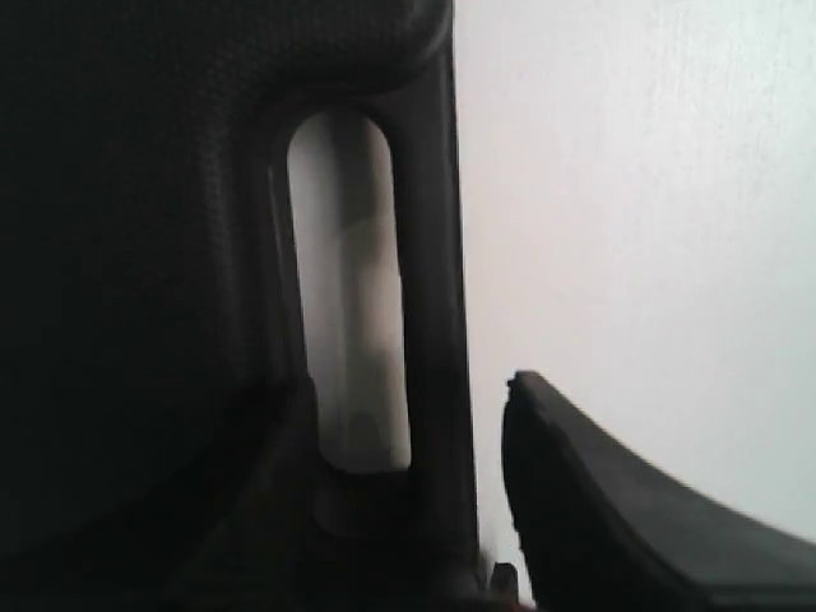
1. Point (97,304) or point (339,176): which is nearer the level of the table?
Point (339,176) is lower.
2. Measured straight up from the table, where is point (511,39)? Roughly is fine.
It's 0.00 meters up.
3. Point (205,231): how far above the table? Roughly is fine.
It's 0.06 meters up.
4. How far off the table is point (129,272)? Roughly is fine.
Its height is 0.06 meters.
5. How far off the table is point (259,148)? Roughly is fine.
Its height is 0.05 meters.
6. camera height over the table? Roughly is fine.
The camera is at 0.16 meters.
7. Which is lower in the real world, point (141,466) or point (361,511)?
It's point (361,511).
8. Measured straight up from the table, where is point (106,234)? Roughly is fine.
Its height is 0.06 meters.
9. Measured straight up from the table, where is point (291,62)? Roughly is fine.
It's 0.06 meters up.
